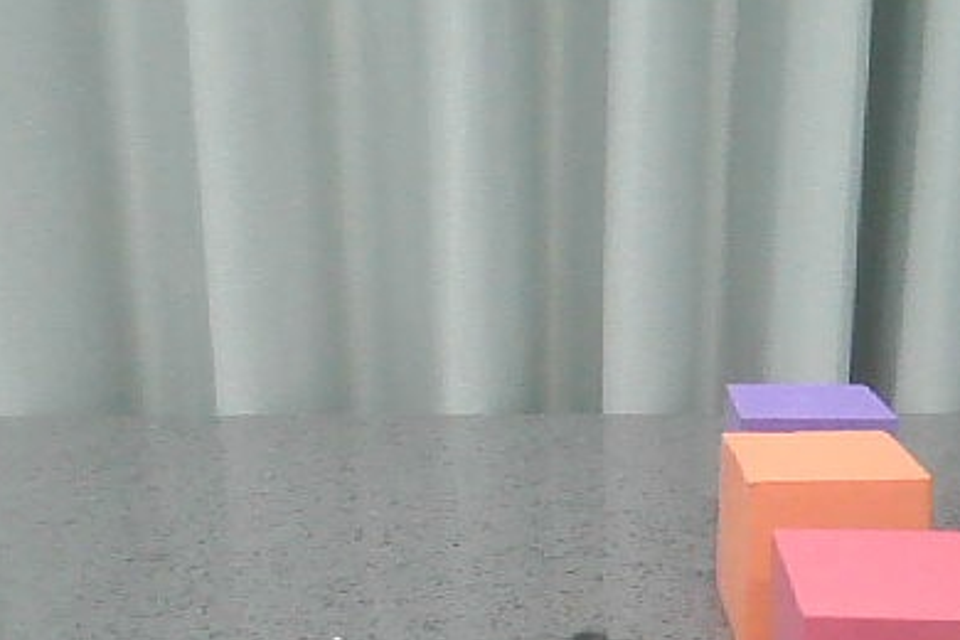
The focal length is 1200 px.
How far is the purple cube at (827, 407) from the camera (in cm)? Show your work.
Physical size ~ 6.5 cm
Endpoints: (727, 406), (892, 408)
Size in the image = sqrt((892 - 727)**2 + (408 - 406)**2) = 165 px
Depth = focal length * physical size / size in the image = 1200 * 6.5 / 165 = 47.3 cm
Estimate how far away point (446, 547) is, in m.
0.50
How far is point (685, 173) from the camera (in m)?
0.70
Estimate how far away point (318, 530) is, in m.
0.53
